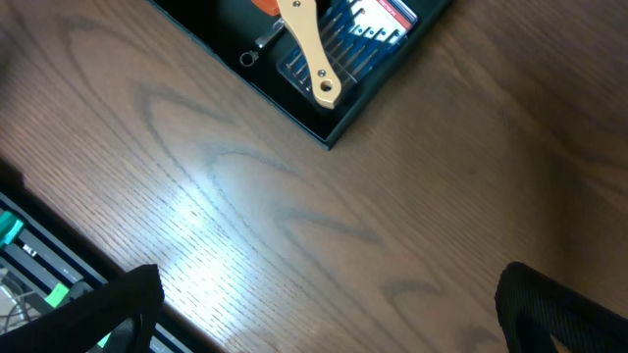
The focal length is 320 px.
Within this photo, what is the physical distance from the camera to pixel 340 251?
33.4 cm

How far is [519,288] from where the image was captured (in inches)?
3.12

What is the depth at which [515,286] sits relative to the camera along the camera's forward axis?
81 millimetres

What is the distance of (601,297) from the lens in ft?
1.067

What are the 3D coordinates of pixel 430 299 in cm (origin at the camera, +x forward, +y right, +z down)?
(33.2, 12.5, 13.1)

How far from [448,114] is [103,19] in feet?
1.231

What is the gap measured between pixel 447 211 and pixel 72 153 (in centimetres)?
40.4

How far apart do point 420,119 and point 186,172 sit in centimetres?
25.0

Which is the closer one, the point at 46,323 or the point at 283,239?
the point at 46,323

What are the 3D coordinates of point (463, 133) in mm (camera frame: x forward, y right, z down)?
(325, 156, -42)

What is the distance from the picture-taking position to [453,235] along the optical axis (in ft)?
1.079

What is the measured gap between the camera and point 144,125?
0.336 meters

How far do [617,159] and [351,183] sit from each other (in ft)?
0.884

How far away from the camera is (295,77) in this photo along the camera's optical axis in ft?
1.040

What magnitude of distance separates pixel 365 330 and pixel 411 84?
0.858 feet

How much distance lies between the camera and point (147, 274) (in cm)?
8.6

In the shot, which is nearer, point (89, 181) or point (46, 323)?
point (46, 323)

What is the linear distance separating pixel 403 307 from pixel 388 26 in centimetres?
28.8

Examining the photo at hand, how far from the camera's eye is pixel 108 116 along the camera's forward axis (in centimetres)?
33.8

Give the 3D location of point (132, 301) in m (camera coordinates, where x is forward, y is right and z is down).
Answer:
(0.080, -0.045, 0.032)
